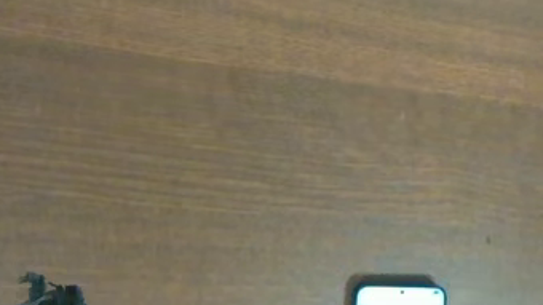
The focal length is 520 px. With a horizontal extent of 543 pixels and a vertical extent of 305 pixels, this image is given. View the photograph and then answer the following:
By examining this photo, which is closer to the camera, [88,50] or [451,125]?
[88,50]

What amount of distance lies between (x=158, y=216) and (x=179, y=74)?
0.330 ft

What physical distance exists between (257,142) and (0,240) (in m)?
0.176

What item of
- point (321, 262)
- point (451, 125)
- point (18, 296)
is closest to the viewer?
point (18, 296)

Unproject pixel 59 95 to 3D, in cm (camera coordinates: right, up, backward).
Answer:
(-13.9, 3.9, -36.4)

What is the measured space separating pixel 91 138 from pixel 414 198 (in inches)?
9.54

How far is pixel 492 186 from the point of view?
1.381ft

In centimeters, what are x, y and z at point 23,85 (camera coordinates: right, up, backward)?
(-16.1, 4.4, -36.0)

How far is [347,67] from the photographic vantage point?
1.321 ft

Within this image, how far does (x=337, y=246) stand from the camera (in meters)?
0.393

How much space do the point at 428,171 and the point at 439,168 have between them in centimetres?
1.1

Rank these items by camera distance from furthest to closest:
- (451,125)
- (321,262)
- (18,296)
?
(451,125) > (321,262) > (18,296)

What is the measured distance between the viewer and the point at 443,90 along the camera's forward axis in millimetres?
417

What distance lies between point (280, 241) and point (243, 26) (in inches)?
6.37

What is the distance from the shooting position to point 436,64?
16.44 inches

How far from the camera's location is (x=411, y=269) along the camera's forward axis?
15.85 inches

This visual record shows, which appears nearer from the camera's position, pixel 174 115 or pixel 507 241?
pixel 174 115

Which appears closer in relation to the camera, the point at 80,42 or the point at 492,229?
the point at 80,42

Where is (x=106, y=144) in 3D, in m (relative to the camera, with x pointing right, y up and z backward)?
(-0.110, 0.006, -0.367)

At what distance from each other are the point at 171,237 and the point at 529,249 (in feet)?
0.969

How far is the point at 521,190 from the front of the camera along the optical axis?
0.426 m

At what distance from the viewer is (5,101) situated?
358mm

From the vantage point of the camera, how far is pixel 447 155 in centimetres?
41.5
